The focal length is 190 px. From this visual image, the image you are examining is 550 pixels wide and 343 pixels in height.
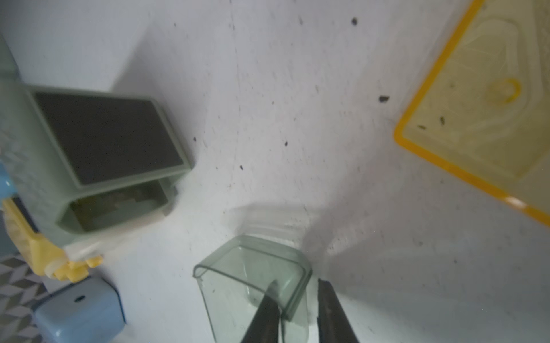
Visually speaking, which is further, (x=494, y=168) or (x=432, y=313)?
(x=432, y=313)

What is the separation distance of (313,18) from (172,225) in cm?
15.4

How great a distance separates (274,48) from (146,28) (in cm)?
8.7

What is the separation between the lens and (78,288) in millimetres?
216

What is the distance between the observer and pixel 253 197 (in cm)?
10.8

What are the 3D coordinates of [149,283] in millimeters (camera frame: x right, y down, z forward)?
(-133, 99, 190)

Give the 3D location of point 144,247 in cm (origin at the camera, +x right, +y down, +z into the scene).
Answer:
(-12.9, 6.1, 17.7)

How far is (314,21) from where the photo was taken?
7.5cm

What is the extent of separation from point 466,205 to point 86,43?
9.64 inches

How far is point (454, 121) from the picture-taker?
0.06m

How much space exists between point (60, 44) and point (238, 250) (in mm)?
215

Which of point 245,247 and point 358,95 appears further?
point 245,247

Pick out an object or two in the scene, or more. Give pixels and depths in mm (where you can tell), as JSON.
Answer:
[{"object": "clear green tray", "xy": [253, 276]}, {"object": "yellow tray", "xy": [482, 98], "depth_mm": 58}]

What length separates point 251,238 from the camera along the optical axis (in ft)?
0.38

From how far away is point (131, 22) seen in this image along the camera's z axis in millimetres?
117

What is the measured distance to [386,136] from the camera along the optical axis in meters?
0.07

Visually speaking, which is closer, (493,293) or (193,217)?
(493,293)

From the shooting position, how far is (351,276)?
0.310 feet
